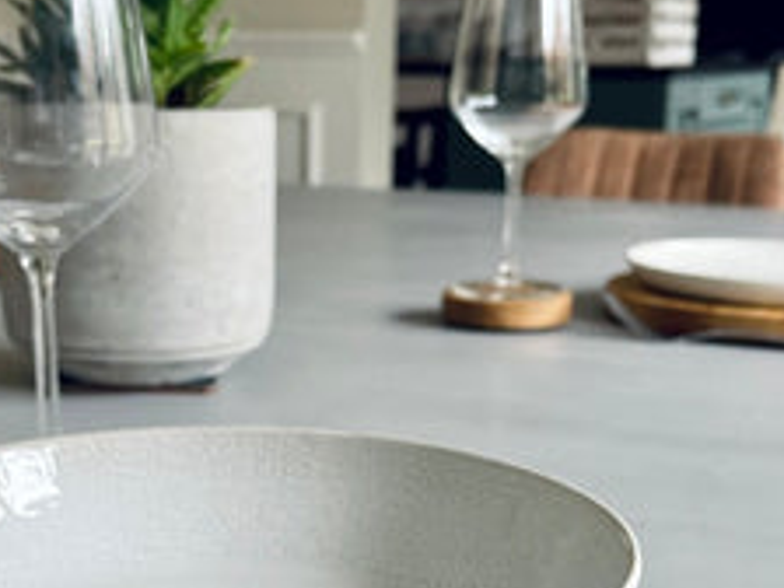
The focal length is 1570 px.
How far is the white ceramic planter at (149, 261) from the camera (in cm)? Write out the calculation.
Endpoints: (163, 111), (161, 389)
Physical size: about 15.2 cm
Apparent size = sqrt((163 - 161)^2 + (389 - 111)^2) = 278 px
Depth = focal length * physical size / apparent size = 1570 * 15.2 / 278 = 85.8 cm
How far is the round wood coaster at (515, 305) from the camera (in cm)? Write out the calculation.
Endpoints: (440, 307), (572, 307)
Physical size: about 9.3 cm
Apparent size = 572 - 440 = 132 px
Depth = focal length * physical size / apparent size = 1570 * 9.3 / 132 = 110.6 cm
